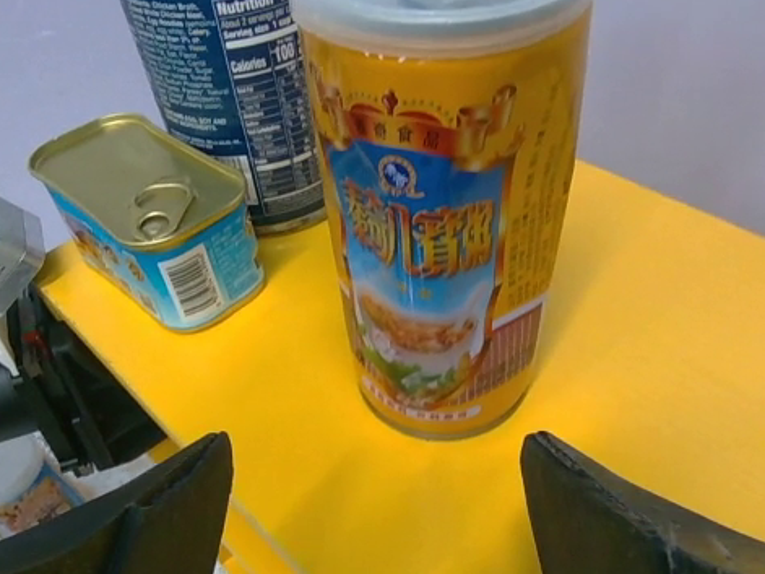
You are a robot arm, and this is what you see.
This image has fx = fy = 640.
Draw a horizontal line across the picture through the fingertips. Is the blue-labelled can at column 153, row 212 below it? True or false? False
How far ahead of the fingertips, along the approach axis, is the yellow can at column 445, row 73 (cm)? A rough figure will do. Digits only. 4
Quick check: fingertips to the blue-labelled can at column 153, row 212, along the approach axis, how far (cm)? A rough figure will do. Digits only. 12
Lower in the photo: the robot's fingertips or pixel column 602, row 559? Pixel column 602, row 559
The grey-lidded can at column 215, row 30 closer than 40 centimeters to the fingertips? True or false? True
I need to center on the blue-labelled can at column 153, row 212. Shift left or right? left
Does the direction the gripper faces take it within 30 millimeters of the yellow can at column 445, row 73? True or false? False
